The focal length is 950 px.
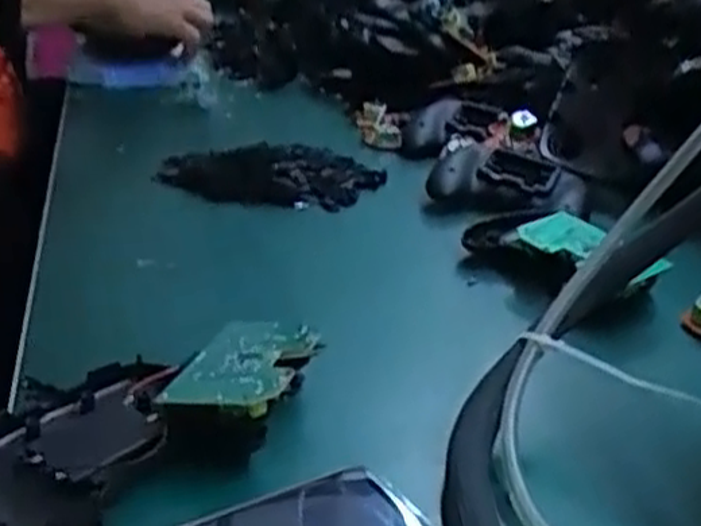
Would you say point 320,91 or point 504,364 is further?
point 320,91

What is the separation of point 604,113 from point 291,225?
27.6 cm

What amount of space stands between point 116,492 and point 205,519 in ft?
0.151

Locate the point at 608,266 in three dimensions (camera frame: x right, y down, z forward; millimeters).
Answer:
(134, 2, 491)

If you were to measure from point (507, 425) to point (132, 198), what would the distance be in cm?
51.5

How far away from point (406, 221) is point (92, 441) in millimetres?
380

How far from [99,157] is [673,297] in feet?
1.746

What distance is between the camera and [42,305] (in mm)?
1009

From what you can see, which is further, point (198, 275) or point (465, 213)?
point (198, 275)

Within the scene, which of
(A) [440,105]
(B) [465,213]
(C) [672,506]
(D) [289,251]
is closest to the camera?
(C) [672,506]

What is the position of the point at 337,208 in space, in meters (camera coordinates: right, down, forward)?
(-0.010, -0.043, 0.759)

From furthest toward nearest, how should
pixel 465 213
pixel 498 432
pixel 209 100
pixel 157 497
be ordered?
pixel 209 100 → pixel 465 213 → pixel 498 432 → pixel 157 497

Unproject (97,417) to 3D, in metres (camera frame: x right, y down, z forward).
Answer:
(-0.119, 0.073, 0.453)

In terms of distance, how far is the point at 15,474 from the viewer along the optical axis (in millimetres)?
415

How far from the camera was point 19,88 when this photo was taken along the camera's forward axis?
1142 mm

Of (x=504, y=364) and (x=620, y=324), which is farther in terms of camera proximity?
(x=620, y=324)

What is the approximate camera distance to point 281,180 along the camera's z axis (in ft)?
2.497

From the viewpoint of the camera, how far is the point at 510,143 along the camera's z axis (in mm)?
823

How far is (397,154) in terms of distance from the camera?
0.855 metres

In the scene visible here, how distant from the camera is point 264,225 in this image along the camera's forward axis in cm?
78.8

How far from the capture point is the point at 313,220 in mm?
777

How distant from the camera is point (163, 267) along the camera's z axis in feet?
2.956

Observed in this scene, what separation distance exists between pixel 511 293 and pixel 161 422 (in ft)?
0.935
